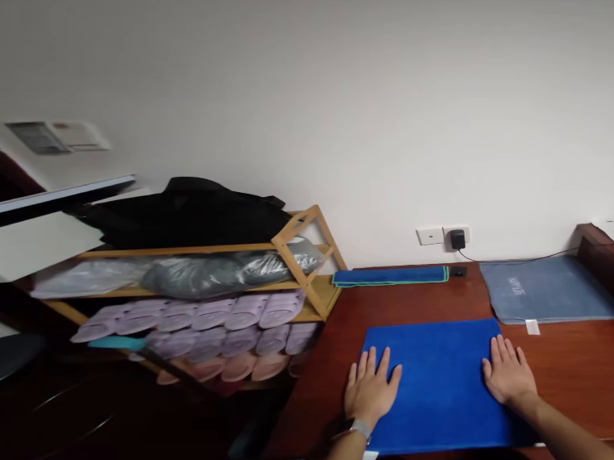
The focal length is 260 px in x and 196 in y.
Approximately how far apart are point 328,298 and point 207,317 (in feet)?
1.119

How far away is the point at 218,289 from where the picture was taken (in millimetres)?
833

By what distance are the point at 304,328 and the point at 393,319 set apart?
39.6 cm

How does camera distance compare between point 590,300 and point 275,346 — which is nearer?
point 590,300

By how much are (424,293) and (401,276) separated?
0.129 metres

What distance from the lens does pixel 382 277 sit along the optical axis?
0.903 m

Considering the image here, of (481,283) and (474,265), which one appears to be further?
(474,265)

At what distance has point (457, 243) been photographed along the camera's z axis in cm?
73.2

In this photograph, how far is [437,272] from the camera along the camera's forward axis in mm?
809

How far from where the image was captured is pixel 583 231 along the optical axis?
55.8cm

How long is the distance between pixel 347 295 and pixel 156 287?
458 mm

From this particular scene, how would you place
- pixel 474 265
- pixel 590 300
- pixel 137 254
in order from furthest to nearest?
pixel 137 254 → pixel 474 265 → pixel 590 300

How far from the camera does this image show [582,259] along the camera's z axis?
0.600m

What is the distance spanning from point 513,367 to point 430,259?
0.490 metres

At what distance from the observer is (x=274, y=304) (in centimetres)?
95.0

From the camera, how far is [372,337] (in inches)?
27.59

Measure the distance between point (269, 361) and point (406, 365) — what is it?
2.311ft

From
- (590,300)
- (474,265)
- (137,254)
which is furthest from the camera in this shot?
(137,254)

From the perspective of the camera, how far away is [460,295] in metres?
0.701

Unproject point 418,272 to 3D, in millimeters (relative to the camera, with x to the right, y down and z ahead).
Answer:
(348, 202, 853)

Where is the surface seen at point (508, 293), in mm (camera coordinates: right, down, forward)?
(548, 268, 627)

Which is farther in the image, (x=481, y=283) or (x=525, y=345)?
(x=481, y=283)

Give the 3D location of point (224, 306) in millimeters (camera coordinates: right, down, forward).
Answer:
(-221, 309, 1046)
